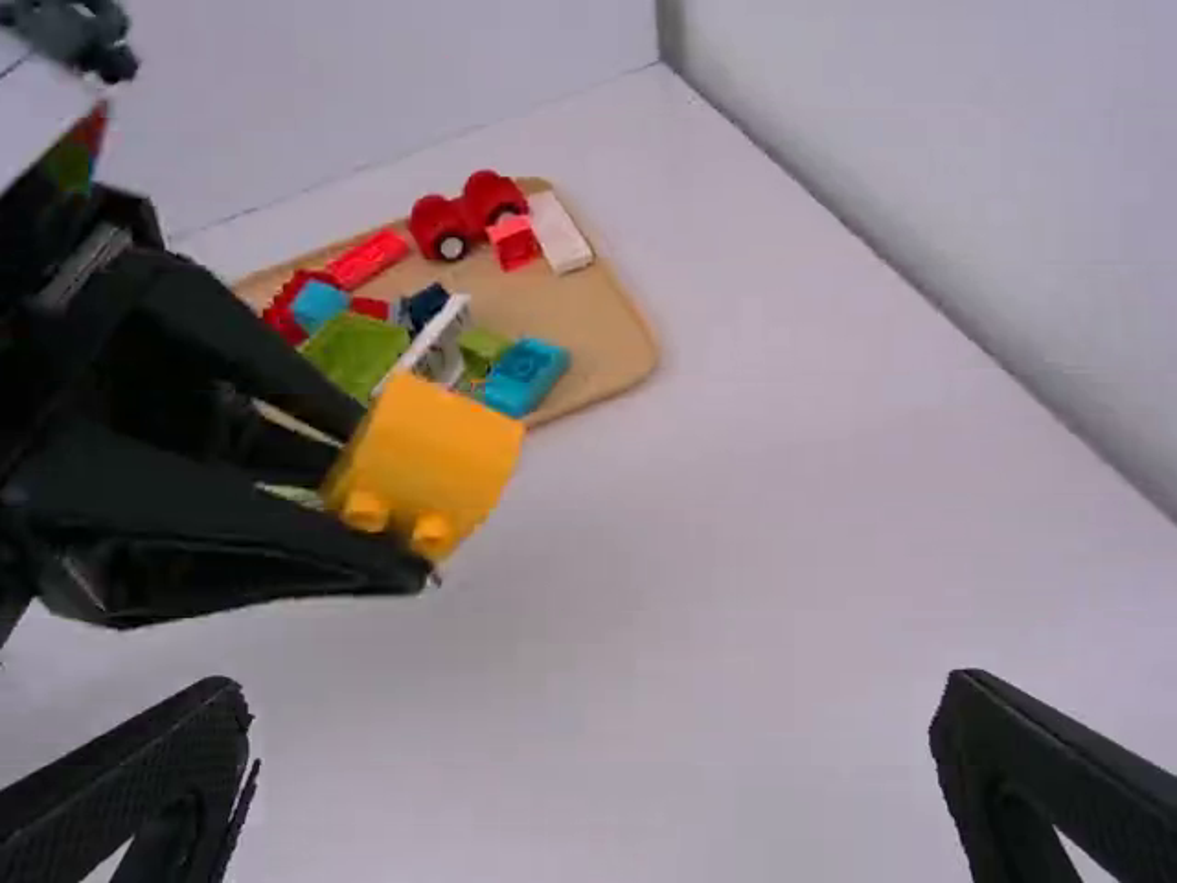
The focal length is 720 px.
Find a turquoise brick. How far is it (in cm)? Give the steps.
Pixel: (526, 374)
Edges: (497, 355), (547, 394)
Size in pixels = √((547 - 497)² + (394 - 355)²) = 63 px
Actual size ≈ 4.3 cm
Distance = focal length · actual size / size in pixels = 720 · 4.3 / 63 = 49.1 cm
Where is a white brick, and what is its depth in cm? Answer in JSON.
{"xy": [558, 232], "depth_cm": 56.5}
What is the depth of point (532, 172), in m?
0.653
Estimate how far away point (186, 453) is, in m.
0.165
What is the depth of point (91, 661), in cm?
41.7
